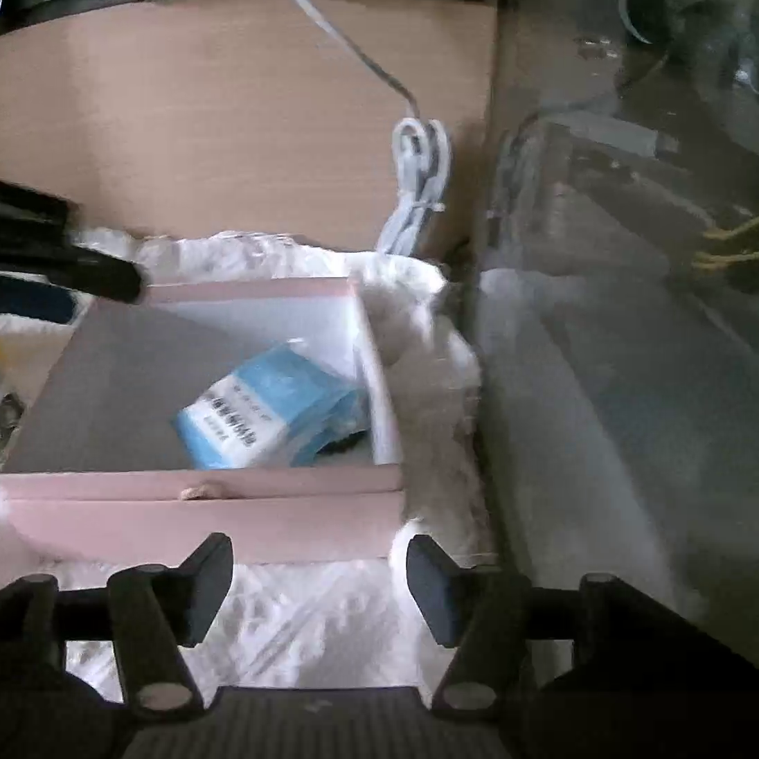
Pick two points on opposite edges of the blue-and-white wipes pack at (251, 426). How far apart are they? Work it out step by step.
Real size: about 9.9 cm
Opposite edges: (192, 460), (342, 376)
Size in the image = sqrt((342 - 192)^2 + (460 - 376)^2) = 172 px
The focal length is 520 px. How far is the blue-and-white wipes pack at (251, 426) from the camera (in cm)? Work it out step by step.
Distance = focal length * real size / size in the image = 520 * 9.9 / 172 = 29.9 cm
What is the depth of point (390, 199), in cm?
38.6
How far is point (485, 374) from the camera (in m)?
0.302
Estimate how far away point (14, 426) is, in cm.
29.3
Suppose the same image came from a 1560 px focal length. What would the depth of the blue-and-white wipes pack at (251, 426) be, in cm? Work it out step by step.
Distance = focal length * real size / size in the image = 1560 * 9.9 / 172 = 89.8 cm
